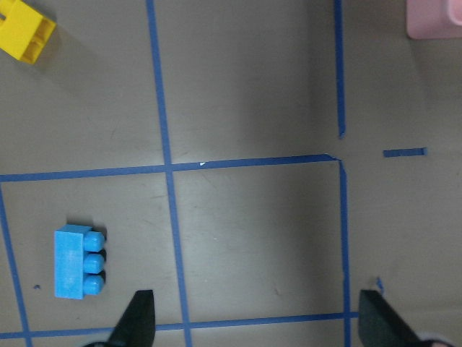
how far between the yellow block near column 26, row 29 and the blue block near column 77, row 265
1. 30.9 cm
2. 19.3 cm
Answer: 1
Report the longest visible dimension of the blue block near column 77, row 265.
1. 20.5 cm
2. 10.1 cm
Answer: 2
Along the viewing direction, how far away is the blue block near column 77, row 265?
1. 22.1 cm
2. 45.3 cm
3. 10.8 cm
Answer: 2
